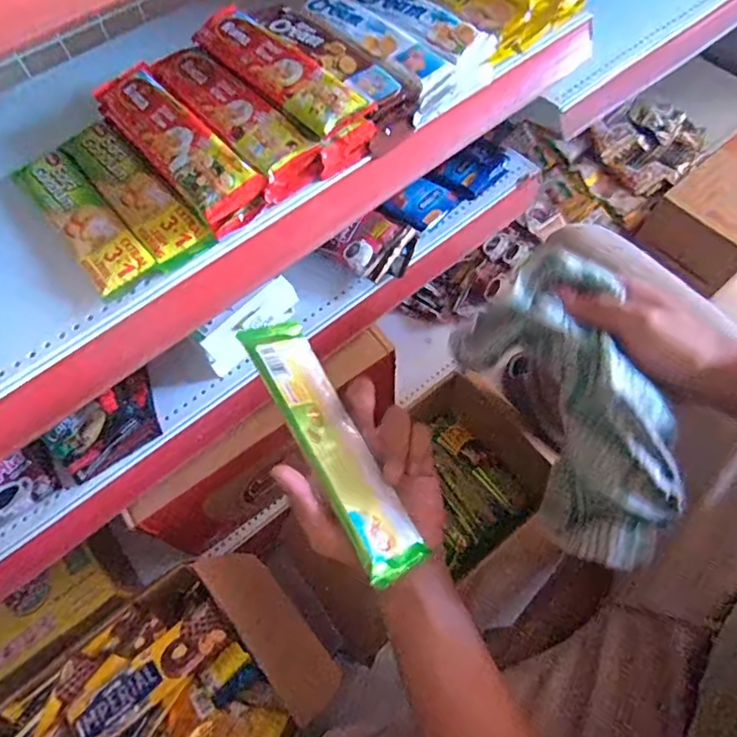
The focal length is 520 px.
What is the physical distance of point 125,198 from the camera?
1.501 feet

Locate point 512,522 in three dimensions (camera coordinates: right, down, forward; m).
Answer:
(0.244, 0.261, 0.887)

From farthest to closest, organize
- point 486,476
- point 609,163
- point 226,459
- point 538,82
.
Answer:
point 609,163 → point 486,476 → point 226,459 → point 538,82

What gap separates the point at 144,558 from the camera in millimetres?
815

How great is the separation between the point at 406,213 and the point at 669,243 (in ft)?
2.202

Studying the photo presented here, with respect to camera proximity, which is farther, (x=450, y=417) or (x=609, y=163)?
(x=609, y=163)

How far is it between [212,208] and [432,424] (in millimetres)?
633

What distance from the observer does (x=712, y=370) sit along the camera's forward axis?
1.071ft

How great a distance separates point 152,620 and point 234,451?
21.9 centimetres

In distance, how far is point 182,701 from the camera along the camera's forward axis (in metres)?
0.592

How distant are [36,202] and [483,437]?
744 mm

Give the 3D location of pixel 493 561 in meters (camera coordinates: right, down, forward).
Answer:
(0.175, 0.271, 0.737)

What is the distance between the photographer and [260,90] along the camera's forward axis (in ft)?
1.511

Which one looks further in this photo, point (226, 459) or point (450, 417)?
point (450, 417)

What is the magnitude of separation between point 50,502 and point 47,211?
308 mm

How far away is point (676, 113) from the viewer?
1170 mm

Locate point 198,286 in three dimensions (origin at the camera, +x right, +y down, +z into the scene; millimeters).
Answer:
(-151, -73, 464)

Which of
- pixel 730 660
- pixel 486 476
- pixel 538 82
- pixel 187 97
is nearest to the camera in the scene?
pixel 730 660

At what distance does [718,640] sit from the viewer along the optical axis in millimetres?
375

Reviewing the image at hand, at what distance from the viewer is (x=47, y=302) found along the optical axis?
1.385 ft

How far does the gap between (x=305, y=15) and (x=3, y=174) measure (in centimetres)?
32.9

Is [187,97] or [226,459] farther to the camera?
[226,459]

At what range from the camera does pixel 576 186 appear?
1072 mm
